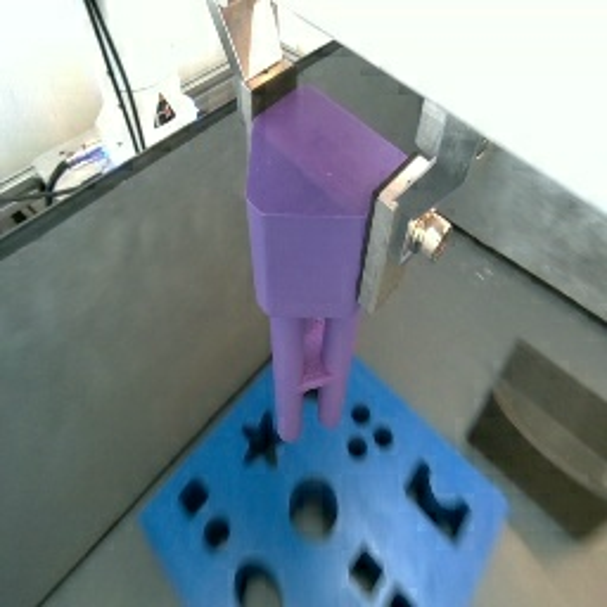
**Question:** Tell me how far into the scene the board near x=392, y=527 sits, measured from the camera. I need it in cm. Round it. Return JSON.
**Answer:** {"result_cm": 31}

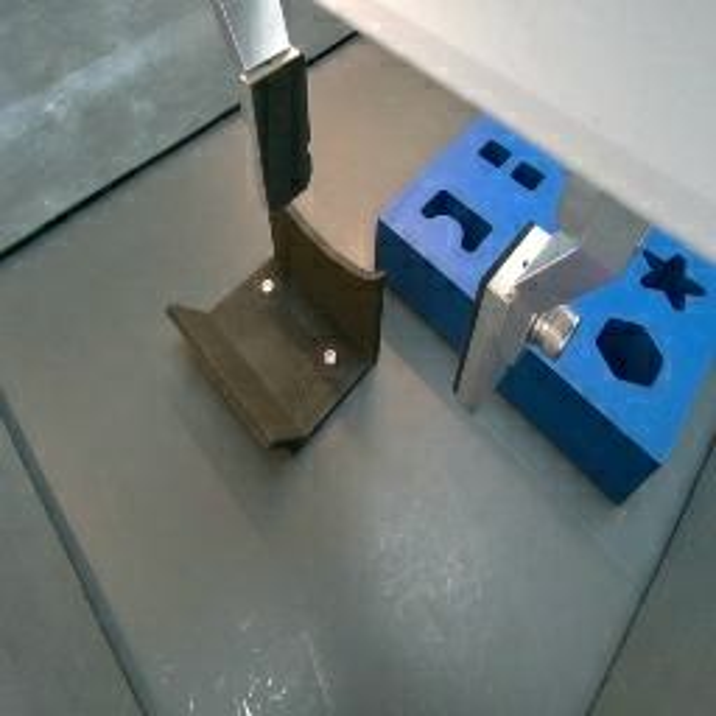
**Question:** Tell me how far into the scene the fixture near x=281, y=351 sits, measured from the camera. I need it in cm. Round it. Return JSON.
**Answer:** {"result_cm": 34}

